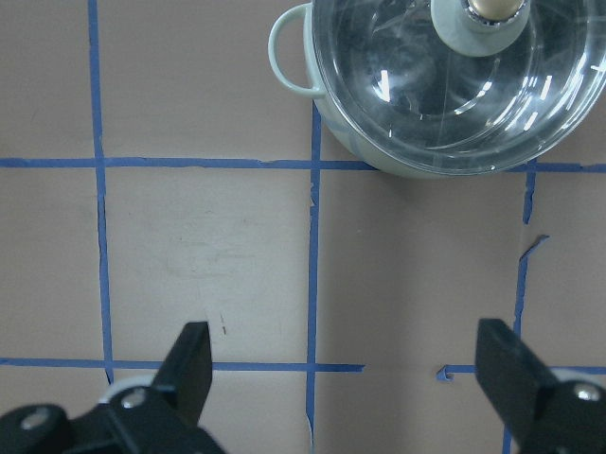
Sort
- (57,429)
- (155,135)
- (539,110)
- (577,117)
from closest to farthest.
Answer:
(57,429) → (577,117) → (539,110) → (155,135)

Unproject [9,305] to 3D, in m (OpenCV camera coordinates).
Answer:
(-0.350, 0.094, 0.512)

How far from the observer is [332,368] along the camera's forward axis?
522 mm

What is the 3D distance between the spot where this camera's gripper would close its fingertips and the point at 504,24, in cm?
24.1

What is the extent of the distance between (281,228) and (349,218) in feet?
0.255

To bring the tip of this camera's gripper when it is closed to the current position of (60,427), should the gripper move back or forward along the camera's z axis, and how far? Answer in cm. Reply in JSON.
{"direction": "back", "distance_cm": 6.6}

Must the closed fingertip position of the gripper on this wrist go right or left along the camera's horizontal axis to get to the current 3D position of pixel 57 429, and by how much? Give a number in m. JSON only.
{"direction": "left", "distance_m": 0.064}

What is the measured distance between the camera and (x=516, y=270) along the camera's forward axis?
0.506 metres

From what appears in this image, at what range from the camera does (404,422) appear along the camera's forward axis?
531 mm

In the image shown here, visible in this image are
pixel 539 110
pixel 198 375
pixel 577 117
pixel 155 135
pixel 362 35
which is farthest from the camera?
pixel 155 135

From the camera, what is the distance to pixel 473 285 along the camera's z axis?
50.9 cm

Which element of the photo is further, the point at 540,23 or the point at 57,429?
the point at 540,23

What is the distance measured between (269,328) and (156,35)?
0.347 metres

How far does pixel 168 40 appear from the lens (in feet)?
1.552

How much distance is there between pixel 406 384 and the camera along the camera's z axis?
525 millimetres

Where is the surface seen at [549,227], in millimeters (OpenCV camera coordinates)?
(270, 2, 500)

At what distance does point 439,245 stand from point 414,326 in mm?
100

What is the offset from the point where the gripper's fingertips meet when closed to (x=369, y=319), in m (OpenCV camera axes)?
(0.057, 0.070, 0.355)

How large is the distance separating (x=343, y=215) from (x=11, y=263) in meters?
0.383

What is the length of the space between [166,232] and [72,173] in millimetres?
121

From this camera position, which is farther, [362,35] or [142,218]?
[142,218]

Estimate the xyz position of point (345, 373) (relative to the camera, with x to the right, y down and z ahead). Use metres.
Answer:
(0.041, 0.175, 0.523)

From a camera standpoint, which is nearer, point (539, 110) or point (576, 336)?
point (539, 110)

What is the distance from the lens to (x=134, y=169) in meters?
0.492

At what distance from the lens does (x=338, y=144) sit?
487 mm

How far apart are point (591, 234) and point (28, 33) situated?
0.657 metres

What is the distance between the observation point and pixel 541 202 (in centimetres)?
49.6
